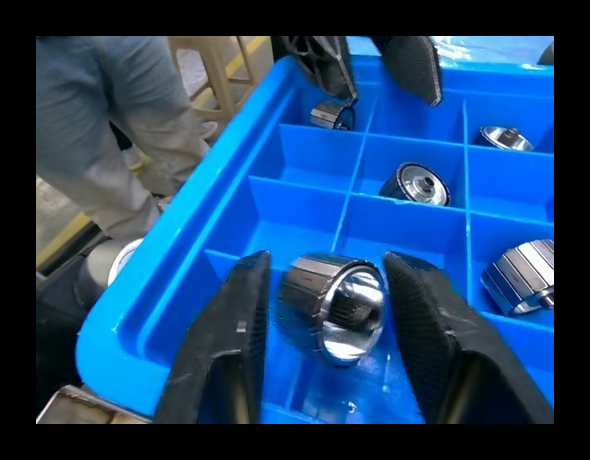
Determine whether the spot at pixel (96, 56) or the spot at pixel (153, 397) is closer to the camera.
The spot at pixel (153, 397).
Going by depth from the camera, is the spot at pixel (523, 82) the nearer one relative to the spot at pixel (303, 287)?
No.
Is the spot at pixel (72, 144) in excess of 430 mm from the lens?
Yes.
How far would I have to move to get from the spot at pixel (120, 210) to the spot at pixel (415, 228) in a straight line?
Approximately 826 mm.
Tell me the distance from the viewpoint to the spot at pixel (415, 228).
Approximately 152 mm.
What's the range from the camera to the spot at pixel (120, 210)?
Approximately 811 mm.
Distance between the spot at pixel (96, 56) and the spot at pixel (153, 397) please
Approximately 686 mm.
